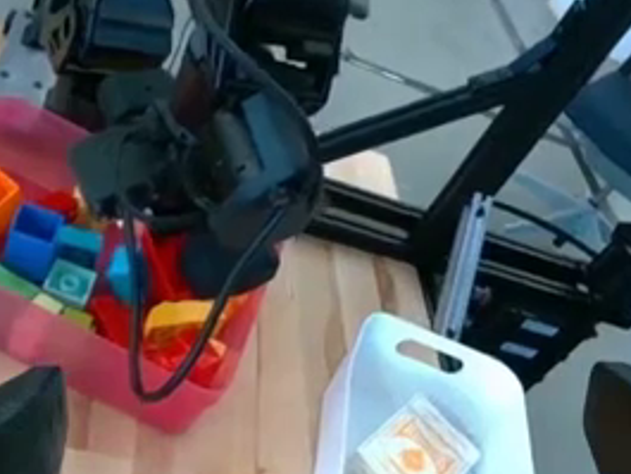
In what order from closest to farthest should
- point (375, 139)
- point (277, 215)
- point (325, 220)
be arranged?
point (277, 215)
point (375, 139)
point (325, 220)

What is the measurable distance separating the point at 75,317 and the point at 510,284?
484 mm

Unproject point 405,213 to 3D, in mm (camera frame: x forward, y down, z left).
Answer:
(816, -24, -93)

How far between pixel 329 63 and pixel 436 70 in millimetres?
2843

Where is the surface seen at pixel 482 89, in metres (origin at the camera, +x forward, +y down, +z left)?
(0.671, -0.125, -0.140)

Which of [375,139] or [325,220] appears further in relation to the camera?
[325,220]

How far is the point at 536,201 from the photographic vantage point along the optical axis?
2732 mm

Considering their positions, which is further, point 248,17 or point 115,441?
point 115,441

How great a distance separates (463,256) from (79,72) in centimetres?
38.1

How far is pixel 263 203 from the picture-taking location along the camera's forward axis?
1.387ft

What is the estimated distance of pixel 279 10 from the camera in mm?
412

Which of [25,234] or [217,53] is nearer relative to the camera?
[217,53]

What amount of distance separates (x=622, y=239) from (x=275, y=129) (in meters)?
0.556

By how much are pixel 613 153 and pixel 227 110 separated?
6.948 ft

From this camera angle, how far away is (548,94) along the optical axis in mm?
672

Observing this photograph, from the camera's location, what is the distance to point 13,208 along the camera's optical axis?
54.7 cm

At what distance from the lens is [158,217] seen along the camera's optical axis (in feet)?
1.664

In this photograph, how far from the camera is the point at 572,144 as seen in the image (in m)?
3.234

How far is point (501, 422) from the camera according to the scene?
1.949 feet

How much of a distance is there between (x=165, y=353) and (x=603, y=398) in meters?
0.427

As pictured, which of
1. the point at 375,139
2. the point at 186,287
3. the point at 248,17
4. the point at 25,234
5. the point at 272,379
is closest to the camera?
the point at 248,17

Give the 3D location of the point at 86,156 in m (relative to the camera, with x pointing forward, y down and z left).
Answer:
(0.482, -0.051, 0.146)

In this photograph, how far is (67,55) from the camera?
0.583 metres
